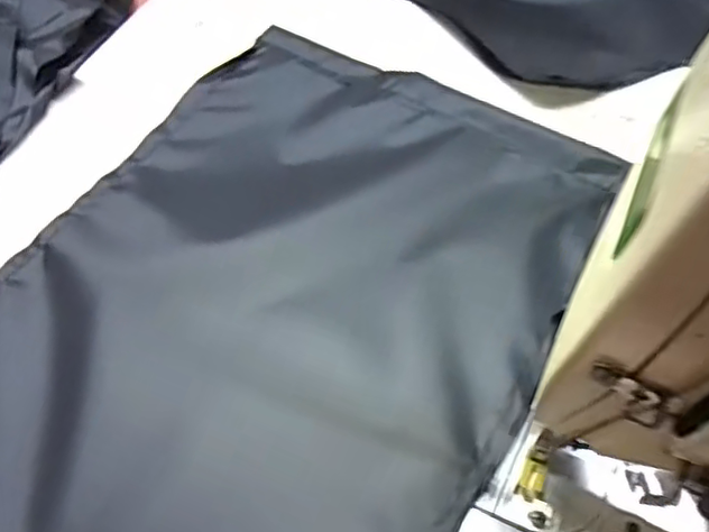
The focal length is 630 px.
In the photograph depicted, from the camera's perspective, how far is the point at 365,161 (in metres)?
0.444

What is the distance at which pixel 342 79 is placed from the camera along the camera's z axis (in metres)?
0.484

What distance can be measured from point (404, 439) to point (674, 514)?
13.9 cm

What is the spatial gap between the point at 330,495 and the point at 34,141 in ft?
1.139

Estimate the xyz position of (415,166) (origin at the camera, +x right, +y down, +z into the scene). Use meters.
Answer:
(0.038, -0.063, 0.440)

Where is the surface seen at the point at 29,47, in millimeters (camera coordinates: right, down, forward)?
(-266, -177, 506)

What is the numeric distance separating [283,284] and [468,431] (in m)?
0.136

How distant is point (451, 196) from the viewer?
1.403ft

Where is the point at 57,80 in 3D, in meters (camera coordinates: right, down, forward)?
(-0.234, -0.145, 0.488)

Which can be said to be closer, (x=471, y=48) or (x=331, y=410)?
(x=331, y=410)

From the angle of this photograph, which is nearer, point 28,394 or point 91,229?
point 28,394

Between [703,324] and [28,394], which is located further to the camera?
[28,394]

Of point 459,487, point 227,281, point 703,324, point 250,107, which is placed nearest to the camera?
point 703,324

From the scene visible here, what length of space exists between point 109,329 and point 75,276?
0.052 metres

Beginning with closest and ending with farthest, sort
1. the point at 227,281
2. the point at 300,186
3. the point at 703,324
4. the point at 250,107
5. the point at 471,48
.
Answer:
the point at 703,324 < the point at 227,281 < the point at 300,186 < the point at 250,107 < the point at 471,48

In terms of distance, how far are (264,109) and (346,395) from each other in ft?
0.769

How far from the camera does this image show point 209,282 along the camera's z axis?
0.371m

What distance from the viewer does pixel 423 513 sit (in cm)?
30.5

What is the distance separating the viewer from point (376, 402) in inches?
13.34

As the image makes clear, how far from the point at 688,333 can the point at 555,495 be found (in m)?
0.191

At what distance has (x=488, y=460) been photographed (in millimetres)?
325

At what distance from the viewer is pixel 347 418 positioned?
0.330 metres

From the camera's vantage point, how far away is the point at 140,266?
1.239 feet
